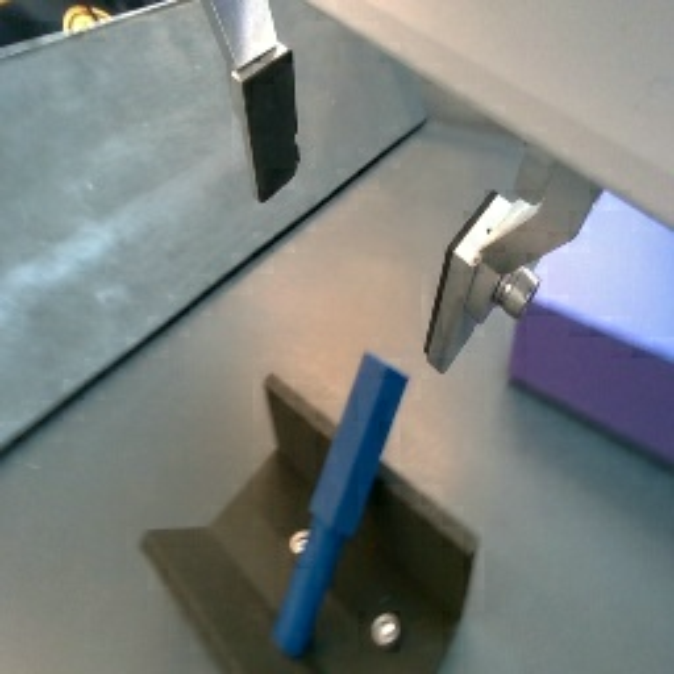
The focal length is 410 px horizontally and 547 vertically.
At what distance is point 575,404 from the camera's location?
24.1 centimetres

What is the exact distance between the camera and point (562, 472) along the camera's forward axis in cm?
22.6

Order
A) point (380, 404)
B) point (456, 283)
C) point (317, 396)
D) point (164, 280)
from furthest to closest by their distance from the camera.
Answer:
point (164, 280) > point (317, 396) > point (380, 404) > point (456, 283)

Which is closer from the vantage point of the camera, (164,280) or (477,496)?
(477,496)

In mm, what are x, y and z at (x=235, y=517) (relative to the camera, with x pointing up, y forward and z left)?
(-73, 221, 51)

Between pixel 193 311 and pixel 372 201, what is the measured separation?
205 millimetres

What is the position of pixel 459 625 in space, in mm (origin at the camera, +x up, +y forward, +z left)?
(-99, 186, -59)

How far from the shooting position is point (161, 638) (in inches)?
7.67

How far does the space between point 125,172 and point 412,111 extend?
361 mm

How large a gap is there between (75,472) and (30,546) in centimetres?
3.8

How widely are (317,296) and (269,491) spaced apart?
5.88 inches

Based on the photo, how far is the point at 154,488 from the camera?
0.808ft

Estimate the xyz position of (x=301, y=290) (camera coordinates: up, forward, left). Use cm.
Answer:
(2.9, 35.2, 2.4)

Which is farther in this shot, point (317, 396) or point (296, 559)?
point (317, 396)

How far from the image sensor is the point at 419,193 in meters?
0.436

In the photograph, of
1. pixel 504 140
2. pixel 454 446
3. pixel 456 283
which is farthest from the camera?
pixel 504 140

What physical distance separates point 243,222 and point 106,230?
115 millimetres

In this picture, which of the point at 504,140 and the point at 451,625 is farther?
the point at 504,140

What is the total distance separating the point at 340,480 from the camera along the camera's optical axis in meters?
0.165

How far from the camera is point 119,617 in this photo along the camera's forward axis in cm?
20.2

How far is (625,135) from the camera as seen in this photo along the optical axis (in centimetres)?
5.5

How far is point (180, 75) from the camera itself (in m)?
0.391

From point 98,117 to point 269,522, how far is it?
0.298 meters
